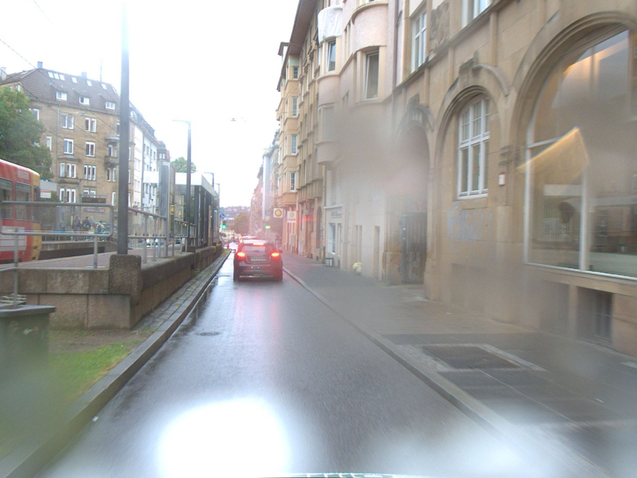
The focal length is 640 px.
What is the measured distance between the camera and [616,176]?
1122 cm

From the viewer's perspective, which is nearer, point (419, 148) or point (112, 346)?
point (112, 346)

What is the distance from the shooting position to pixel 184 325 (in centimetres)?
1173

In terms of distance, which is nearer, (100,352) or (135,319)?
(100,352)

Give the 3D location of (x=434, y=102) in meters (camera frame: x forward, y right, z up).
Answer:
(16.38, 2.94, 3.31)

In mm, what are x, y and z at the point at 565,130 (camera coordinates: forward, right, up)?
(10928, 4176, 1756)

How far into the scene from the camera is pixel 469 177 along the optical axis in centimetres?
1417

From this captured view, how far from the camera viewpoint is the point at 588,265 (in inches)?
425

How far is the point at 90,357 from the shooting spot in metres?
7.90

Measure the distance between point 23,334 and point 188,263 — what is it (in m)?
11.4

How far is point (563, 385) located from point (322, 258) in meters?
31.1

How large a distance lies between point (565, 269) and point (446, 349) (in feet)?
9.89

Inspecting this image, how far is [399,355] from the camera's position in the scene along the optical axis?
8.46 meters

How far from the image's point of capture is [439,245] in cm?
1565

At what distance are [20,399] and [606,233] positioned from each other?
9.45 metres

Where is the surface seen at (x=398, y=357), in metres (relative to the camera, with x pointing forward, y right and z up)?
(8.16, 1.02, -1.43)

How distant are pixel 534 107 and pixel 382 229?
460 inches

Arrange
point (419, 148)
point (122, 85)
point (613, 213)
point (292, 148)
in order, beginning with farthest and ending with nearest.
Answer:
point (292, 148)
point (419, 148)
point (613, 213)
point (122, 85)

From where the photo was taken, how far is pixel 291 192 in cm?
5848

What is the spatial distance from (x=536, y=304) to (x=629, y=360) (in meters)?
2.85

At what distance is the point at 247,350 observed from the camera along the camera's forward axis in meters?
9.11

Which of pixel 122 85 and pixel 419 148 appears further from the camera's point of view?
pixel 419 148

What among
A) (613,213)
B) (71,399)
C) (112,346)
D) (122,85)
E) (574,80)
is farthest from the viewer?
(574,80)
